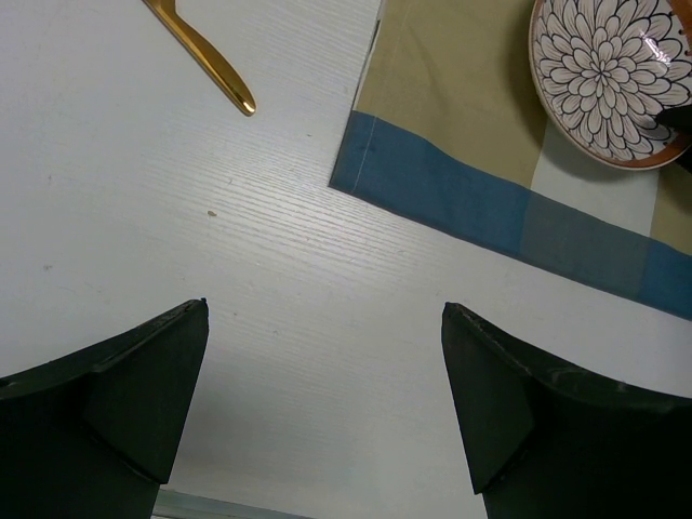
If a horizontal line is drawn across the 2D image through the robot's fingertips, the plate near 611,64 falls above it.
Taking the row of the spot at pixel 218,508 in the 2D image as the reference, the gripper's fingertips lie above it.
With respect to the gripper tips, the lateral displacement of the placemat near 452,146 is 10 cm to the right.
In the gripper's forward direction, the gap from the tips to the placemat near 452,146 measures 24 cm.
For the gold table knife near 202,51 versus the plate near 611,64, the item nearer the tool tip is the gold table knife.
